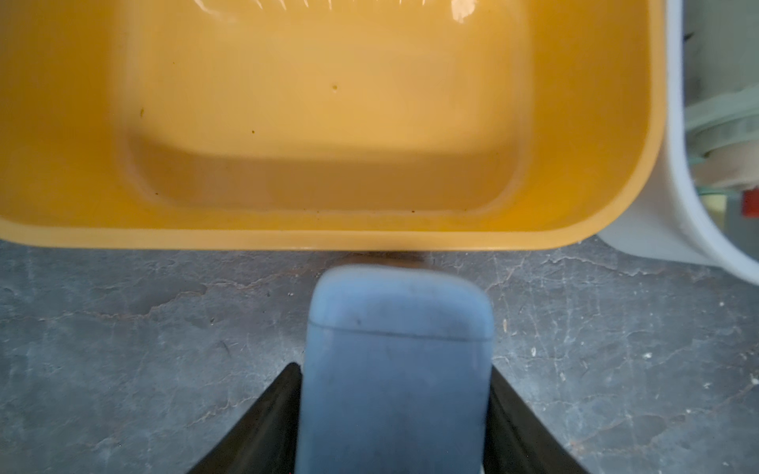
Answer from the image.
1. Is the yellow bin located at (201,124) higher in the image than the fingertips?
yes
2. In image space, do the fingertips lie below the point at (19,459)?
no
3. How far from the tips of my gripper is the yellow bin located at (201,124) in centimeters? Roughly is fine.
15
